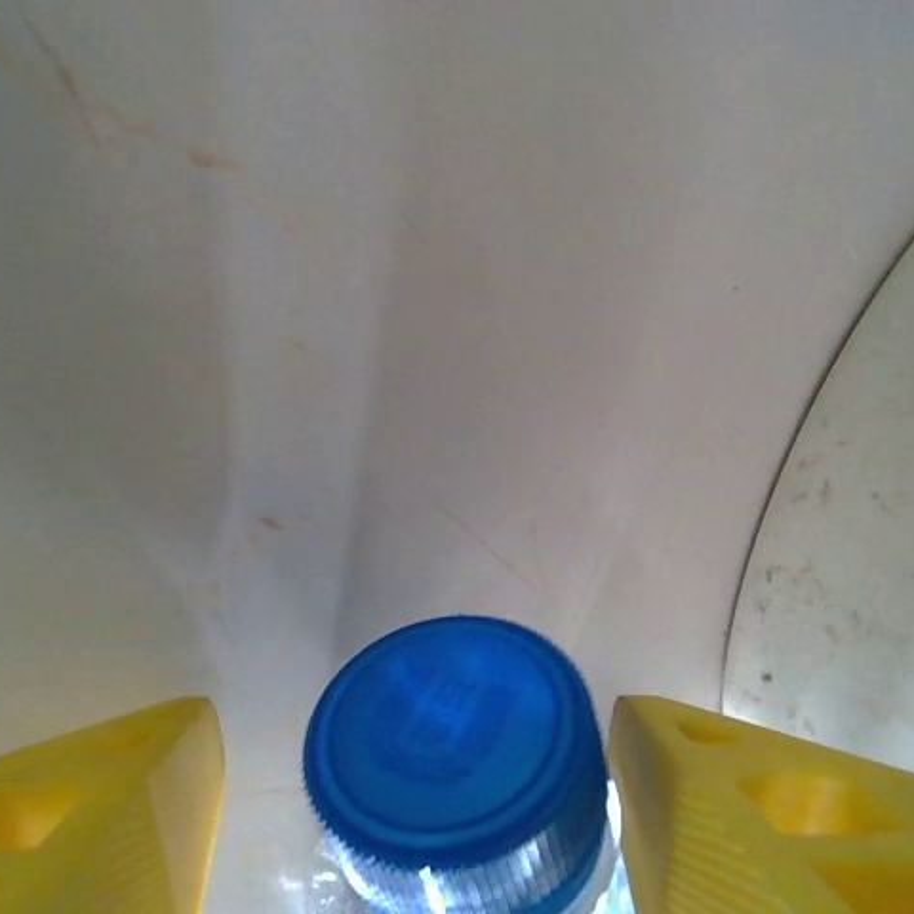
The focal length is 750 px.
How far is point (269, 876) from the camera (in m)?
0.113
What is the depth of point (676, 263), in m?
0.109
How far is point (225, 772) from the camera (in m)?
0.097
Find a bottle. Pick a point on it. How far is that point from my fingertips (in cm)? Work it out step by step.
Where the fingertips would meet: pixel (413, 734), depth ≈ 9.4 cm
Bottle: pixel (457, 770), depth ≈ 7.2 cm
Ahead = object depth - fingertip depth = 7.2 - 9.4 = -2.2 cm
Right of the fingertips ≈ 0.4 cm
Down from the fingertips ≈ -0.4 cm
Straight-line distance = √(ahead² + right² + down²) = √((-2.2)² + 0.4² + (-0.4)²) = 2.3 cm
